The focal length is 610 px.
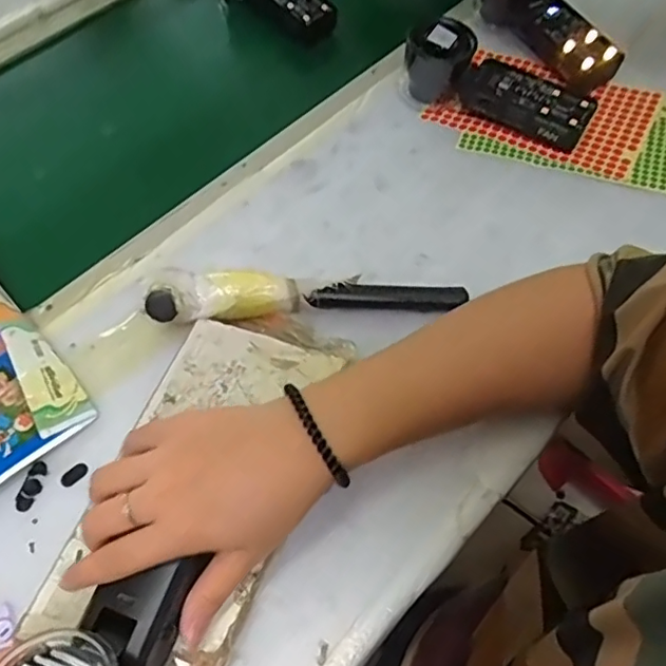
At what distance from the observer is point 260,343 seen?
1.334ft

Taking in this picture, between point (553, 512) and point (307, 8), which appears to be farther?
point (553, 512)

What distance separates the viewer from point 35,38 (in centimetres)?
66.9

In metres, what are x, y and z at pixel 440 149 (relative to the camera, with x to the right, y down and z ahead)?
(0.092, -0.158, 0.537)

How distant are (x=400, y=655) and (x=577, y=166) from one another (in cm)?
42.2

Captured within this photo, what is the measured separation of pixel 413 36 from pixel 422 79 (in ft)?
0.115

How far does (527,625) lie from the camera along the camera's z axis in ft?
1.512

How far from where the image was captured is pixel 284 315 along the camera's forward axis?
1.409 ft

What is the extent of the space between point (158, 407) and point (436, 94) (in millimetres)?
372

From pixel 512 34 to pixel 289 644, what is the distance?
57.6 cm

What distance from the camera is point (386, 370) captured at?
32.9cm

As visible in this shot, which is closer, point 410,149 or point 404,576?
point 404,576

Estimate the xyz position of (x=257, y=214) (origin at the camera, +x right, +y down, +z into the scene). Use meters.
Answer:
(-0.063, -0.097, 0.505)

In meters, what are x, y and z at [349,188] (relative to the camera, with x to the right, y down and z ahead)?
(0.014, -0.121, 0.516)

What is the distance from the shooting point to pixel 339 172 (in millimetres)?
522

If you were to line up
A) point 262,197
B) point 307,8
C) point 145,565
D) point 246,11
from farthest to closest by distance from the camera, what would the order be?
1. point 246,11
2. point 307,8
3. point 262,197
4. point 145,565

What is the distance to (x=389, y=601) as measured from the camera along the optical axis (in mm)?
336

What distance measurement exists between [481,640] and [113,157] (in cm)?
53.4

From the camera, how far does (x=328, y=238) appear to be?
1.611 feet

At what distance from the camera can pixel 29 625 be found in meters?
0.312

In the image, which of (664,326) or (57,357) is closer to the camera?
(664,326)

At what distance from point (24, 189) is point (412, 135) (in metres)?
0.354

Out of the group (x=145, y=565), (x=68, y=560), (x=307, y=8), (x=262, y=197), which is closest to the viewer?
(x=145, y=565)
